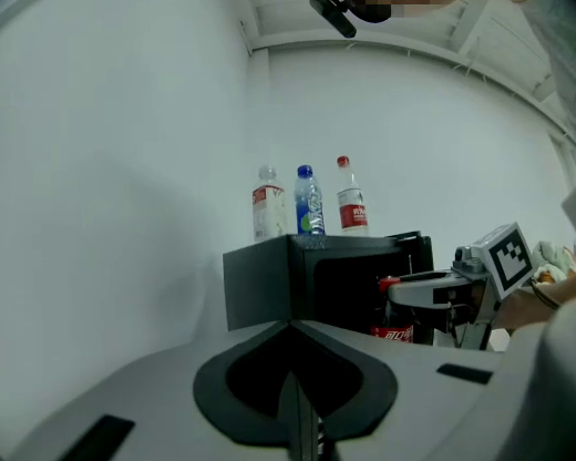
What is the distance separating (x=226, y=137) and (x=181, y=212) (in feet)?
1.436

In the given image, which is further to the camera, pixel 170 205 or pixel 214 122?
pixel 214 122

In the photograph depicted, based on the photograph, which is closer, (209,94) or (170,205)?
(170,205)

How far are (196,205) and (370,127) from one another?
3.386ft

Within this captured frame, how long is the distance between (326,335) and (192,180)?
18.94 inches

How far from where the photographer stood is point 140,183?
0.248 m

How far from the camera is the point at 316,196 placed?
1.273ft

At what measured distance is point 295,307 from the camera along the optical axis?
0.567 ft

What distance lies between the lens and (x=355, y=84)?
92.6 cm

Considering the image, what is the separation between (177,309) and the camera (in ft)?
1.041

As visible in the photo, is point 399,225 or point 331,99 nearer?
point 399,225

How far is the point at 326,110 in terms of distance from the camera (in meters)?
0.908

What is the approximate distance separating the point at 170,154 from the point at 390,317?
1.724ft

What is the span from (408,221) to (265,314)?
0.884 meters

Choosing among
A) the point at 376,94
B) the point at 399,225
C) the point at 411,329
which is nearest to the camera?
the point at 411,329

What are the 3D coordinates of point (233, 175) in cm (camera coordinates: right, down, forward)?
(-23.4, -23.6, 67.7)

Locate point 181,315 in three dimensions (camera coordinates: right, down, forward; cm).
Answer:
(-24.9, 19.8, 32.3)

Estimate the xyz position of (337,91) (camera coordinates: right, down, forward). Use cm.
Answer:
(33.9, -94.4, 92.7)

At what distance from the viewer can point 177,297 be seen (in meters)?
0.325

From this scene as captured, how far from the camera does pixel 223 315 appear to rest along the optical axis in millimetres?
493

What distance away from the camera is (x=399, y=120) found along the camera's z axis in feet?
2.825

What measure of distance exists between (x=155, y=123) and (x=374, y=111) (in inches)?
46.22

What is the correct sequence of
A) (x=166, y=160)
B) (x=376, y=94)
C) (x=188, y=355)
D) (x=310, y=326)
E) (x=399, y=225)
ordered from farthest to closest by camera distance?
(x=376, y=94)
(x=399, y=225)
(x=166, y=160)
(x=310, y=326)
(x=188, y=355)
